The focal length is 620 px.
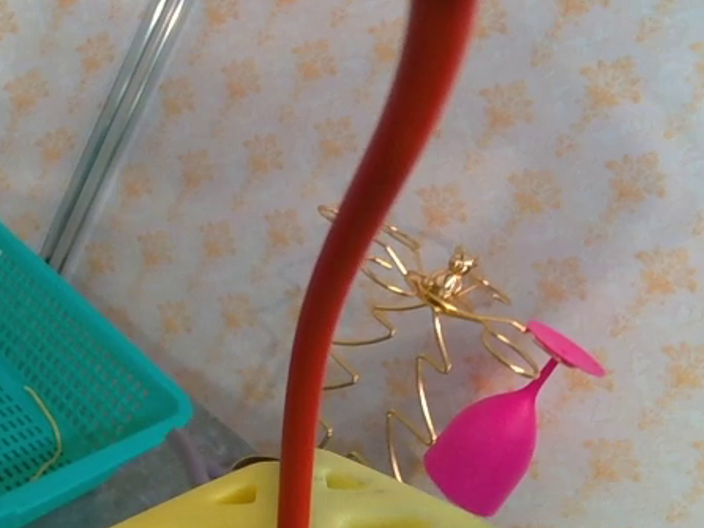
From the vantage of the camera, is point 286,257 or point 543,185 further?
point 286,257

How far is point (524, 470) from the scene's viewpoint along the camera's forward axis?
1.884 ft

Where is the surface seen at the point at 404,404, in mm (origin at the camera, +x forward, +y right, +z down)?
(710, 58, 158)

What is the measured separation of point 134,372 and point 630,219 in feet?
1.61

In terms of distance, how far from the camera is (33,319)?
0.58m

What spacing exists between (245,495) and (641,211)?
620mm

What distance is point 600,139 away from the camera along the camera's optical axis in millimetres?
623

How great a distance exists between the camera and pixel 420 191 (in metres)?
0.68

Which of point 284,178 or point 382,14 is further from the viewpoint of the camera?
point 284,178

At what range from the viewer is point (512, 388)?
67.2 cm

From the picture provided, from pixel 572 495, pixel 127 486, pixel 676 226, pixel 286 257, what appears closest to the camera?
pixel 127 486

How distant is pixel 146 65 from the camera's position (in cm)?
74.8

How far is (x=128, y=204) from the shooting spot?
805mm

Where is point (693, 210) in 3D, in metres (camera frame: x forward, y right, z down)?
(0.606, 0.317, -0.050)

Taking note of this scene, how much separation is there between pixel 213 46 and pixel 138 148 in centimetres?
16.8

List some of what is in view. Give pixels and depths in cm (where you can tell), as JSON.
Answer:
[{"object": "glossy pink goblet", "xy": [501, 429], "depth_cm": 56.3}, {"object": "red cable", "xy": [349, 256]}]

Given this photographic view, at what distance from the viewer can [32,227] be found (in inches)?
30.97

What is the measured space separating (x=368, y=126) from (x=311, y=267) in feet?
0.57
